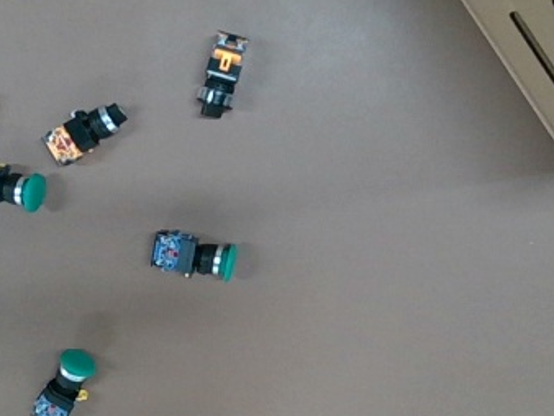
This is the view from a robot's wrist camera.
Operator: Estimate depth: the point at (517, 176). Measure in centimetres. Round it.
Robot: 63 centimetres.
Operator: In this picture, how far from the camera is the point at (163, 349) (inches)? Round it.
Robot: 25 inches.
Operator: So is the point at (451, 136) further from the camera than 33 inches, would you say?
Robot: No.
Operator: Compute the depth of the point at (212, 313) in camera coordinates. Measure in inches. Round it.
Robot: 25 inches.
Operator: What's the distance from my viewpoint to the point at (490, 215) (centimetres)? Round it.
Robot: 63 centimetres.
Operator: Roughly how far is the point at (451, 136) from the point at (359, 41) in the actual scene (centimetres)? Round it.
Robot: 13 centimetres.
